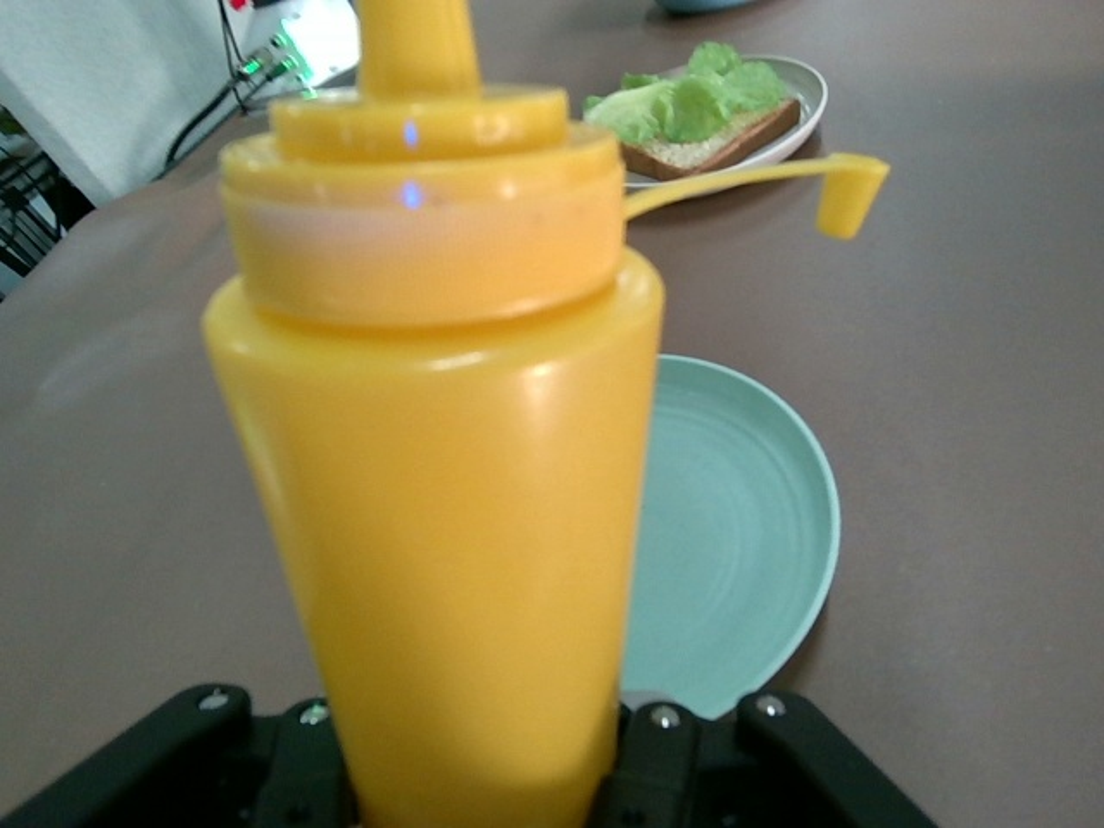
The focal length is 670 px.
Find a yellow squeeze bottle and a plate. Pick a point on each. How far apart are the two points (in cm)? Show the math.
Yellow squeeze bottle: pixel (432, 335), depth ≈ 6.0 cm
Plate: pixel (737, 547), depth ≈ 28.2 cm
Difference in the image plane ≈ 10.8 cm
Depth difference = 28.2 - 6.0 = 22.2 cm
Distance = √(difference in the image plane² + depth difference²) = √(10.8² + 22.2²) = 24.7 cm
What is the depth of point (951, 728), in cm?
22.1
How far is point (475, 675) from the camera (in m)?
0.075
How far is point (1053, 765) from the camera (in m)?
0.207
